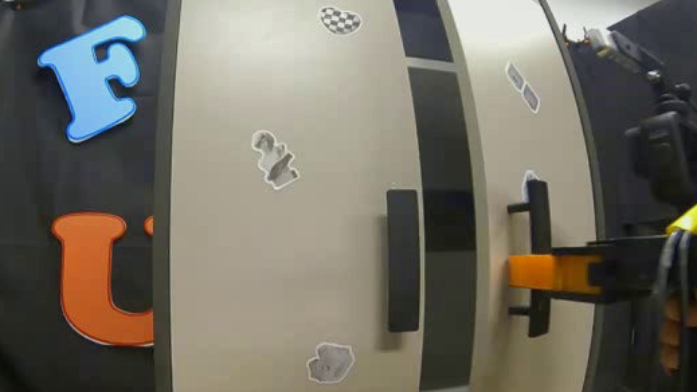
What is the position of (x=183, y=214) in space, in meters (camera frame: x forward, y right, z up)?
(0.368, -0.149, -0.017)

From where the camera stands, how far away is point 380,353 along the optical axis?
0.391m

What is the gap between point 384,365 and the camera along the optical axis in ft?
1.280

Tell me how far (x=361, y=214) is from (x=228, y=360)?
0.201 metres

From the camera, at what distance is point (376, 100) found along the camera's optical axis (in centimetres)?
44.1

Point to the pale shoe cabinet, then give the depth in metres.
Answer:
(265, 157), 0.399 metres

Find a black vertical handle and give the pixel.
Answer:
(400, 261)

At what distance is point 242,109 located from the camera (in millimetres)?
403

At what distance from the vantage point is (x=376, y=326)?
395 mm

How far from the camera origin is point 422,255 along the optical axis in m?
0.393

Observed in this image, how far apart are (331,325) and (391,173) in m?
0.177

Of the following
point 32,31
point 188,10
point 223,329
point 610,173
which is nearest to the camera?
point 223,329

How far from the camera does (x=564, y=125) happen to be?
0.475 metres

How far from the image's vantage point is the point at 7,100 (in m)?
0.732

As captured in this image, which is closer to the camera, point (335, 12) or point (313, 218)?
point (313, 218)

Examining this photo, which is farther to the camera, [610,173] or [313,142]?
[610,173]

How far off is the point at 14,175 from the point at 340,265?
0.770 metres

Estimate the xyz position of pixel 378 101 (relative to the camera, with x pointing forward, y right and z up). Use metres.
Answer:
(0.441, 0.034, 0.112)

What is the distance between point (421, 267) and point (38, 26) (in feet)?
3.611
